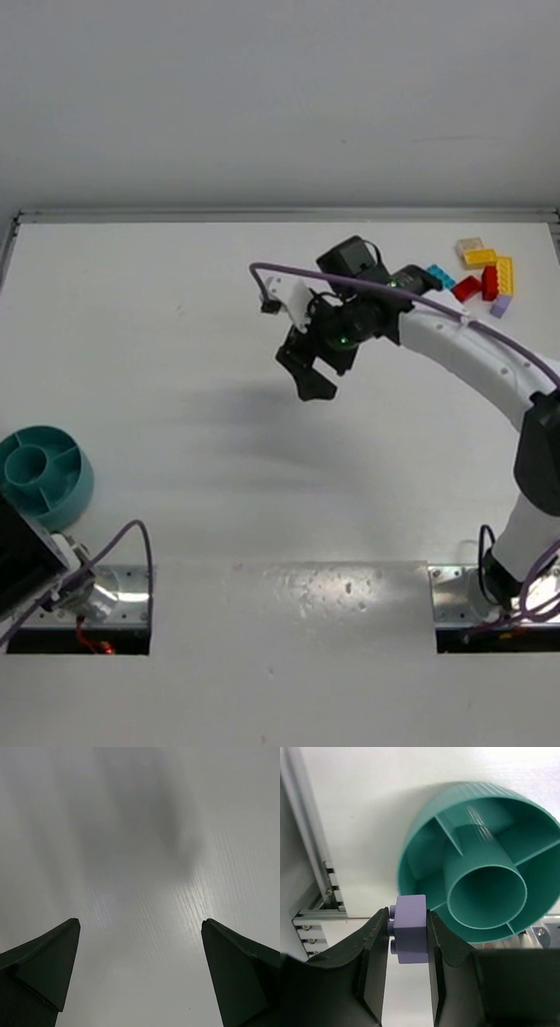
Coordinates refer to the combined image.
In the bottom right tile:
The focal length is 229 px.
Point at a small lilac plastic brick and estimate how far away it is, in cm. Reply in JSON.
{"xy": [410, 939], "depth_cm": 13.1}
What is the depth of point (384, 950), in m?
0.12
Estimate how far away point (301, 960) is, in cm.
38.8
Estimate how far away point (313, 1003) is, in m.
0.05
